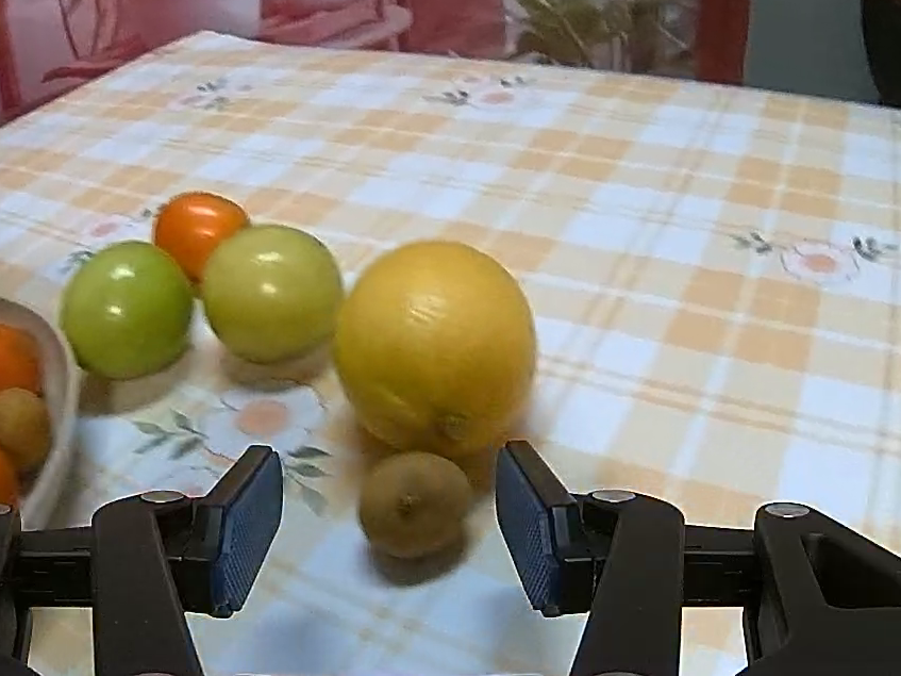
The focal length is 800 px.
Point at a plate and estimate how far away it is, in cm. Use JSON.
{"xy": [59, 383], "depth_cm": 23.8}
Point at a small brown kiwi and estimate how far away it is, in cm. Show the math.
Position in the image: (415, 518)
Edge pixels: (358, 501), (470, 513)
Size in the image = sqrt((470 - 358)^2 + (513 - 501)^2) = 113 px
Physical size: about 2.7 cm
Depth = focal length * physical size / size in the image = 800 * 2.7 / 113 = 19.1 cm
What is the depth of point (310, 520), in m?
0.206
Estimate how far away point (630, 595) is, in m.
0.073
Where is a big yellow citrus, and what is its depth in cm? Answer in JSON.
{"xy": [436, 346], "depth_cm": 19.3}
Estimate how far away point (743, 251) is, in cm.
28.2
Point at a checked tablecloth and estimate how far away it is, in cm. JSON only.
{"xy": [798, 383], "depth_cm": 21.8}
